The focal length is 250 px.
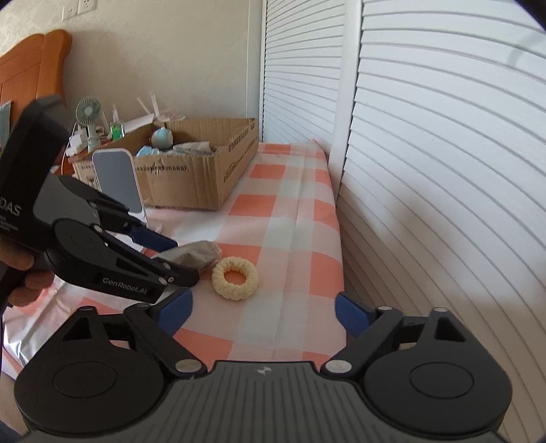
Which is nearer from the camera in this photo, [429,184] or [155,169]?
[429,184]

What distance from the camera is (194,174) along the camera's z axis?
293mm

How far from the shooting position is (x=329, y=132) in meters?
0.517

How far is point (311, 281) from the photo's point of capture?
0.232 meters

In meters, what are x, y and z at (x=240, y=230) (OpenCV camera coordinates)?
(-0.027, -0.004, 0.297)

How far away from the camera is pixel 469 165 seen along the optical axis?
179mm

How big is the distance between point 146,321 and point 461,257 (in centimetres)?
27.6

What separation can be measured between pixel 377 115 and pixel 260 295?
0.939 ft

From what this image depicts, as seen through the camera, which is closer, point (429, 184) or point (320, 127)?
point (429, 184)

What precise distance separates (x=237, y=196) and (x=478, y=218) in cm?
30.7

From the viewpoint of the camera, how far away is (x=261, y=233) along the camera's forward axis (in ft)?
0.955

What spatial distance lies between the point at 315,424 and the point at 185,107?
1178 millimetres

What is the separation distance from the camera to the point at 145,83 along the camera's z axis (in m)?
0.865

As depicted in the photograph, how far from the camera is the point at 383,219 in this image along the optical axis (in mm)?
338

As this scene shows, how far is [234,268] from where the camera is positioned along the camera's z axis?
0.237 metres

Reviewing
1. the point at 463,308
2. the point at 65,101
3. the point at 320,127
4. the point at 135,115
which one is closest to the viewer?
the point at 463,308

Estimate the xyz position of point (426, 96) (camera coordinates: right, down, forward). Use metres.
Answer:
(0.180, -0.154, 0.210)

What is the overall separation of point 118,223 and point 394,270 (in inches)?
13.54

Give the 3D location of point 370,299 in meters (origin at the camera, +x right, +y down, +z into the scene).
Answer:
(0.178, 0.109, 0.390)

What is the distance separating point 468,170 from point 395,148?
0.118 metres

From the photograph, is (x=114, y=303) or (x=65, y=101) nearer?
(x=114, y=303)

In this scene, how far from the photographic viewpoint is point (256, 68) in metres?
0.933

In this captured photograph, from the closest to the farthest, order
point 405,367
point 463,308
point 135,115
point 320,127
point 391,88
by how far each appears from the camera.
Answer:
1. point 405,367
2. point 463,308
3. point 391,88
4. point 320,127
5. point 135,115
